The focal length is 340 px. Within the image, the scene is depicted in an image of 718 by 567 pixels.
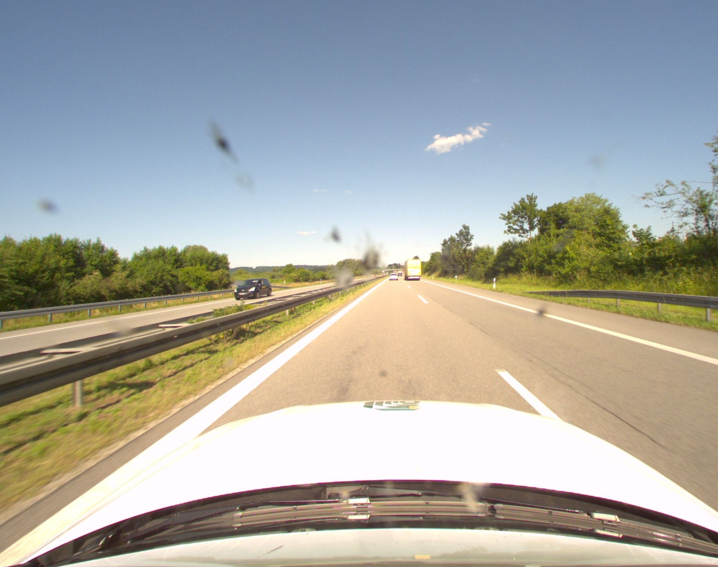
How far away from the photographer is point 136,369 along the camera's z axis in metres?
6.05

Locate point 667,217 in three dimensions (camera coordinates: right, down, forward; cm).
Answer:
(1474, -308, 1511)

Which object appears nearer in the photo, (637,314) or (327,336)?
(327,336)

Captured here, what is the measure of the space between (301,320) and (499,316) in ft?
21.5

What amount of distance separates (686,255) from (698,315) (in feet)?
23.5

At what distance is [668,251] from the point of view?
14185 mm

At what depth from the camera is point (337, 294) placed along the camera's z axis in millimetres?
23937

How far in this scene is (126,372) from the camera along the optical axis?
19.6ft

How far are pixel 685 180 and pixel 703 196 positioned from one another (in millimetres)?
1003

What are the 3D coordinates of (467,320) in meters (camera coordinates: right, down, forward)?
(3.43, 1.15, 10.51)

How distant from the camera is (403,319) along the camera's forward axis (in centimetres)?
1135

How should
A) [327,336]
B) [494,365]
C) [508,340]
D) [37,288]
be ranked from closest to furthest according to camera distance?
1. [494,365]
2. [508,340]
3. [327,336]
4. [37,288]

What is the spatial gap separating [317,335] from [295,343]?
1.12m

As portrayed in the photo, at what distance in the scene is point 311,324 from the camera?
10.9 m

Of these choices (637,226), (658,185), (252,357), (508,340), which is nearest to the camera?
(252,357)

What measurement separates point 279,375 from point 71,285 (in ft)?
107

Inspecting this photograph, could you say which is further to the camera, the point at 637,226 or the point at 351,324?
the point at 637,226

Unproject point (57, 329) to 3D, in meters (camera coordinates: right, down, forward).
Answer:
(-11.58, 1.73, 14.48)

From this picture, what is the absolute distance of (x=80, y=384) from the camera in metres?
4.40

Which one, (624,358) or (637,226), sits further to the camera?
(637,226)

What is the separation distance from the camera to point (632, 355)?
5773 millimetres

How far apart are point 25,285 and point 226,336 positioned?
93.5ft

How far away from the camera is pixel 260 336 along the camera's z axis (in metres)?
8.63
